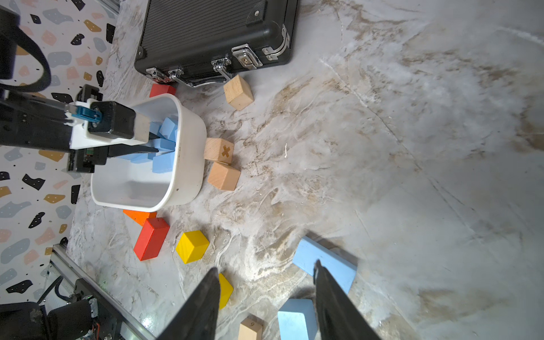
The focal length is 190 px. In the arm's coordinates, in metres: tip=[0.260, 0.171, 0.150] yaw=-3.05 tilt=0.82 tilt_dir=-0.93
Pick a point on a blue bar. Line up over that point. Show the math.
Blue bar: at (338, 271)
Where the gripper would land: (328, 242)
Gap right in the image ≈ 0.011 m
Gap up in the image ≈ -0.024 m
Image right, in the arm's axes = (cos(yaw), sin(yaw)) = (cos(-3.05), sin(-3.05)) = (-0.996, -0.091)
Image up, in the arm's axes = (-sin(yaw), cos(yaw)) = (0.091, -0.996)
Move = gap right × image right + gap up × image up = 0.011 × (-0.996, -0.091) + (-0.024) × (0.091, -0.996) = (-0.013, 0.023) m
Goal = tip + move = (0.260, 0.171) + (-0.013, 0.023) = (0.247, 0.194) m
Distance to move = √((-0.013)² + 0.023²) = 0.026 m
Lined up already (within 0.02 m)? 0.026 ≥ 0.02, so no
